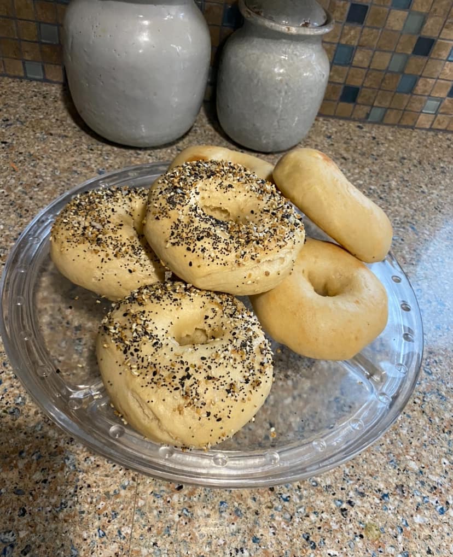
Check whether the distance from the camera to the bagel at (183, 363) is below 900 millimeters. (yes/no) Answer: yes
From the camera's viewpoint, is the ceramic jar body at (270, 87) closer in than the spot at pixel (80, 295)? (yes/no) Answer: no
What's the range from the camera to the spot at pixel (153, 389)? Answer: about 400 millimeters
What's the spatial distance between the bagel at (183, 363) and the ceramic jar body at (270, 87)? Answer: about 305 millimeters
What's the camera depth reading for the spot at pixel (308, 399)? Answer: about 457 millimeters
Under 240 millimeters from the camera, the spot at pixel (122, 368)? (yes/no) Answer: no
